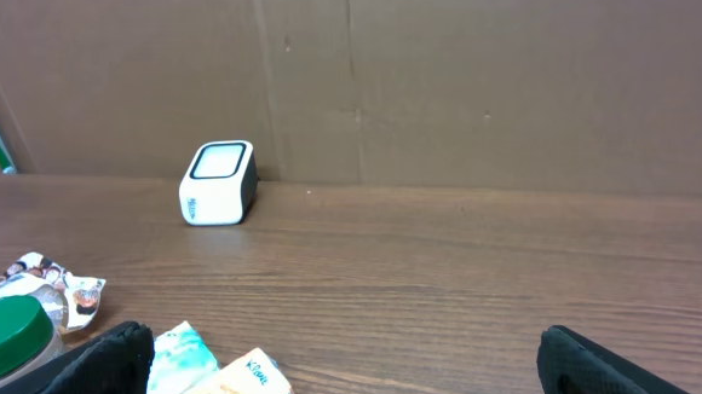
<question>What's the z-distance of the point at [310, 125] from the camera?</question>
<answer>Roughly 0.641 m.</answer>
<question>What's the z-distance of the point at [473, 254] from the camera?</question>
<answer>Roughly 0.447 m.</answer>
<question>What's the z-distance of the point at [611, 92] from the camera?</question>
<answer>Roughly 0.504 m.</answer>
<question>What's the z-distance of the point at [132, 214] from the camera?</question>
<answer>Roughly 0.615 m.</answer>
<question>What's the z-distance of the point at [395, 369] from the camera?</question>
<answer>Roughly 0.312 m.</answer>
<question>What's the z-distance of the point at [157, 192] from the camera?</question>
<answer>Roughly 0.692 m.</answer>
